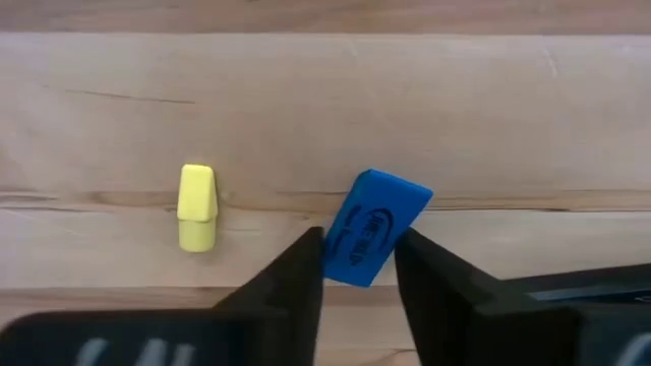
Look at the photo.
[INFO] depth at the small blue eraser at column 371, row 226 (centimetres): 9.5
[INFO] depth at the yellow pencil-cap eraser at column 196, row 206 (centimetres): 9.7
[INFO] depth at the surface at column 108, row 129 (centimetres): 8.3
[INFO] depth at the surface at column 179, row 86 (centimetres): 7.8
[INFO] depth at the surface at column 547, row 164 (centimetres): 9.1
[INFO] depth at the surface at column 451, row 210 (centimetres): 9.9
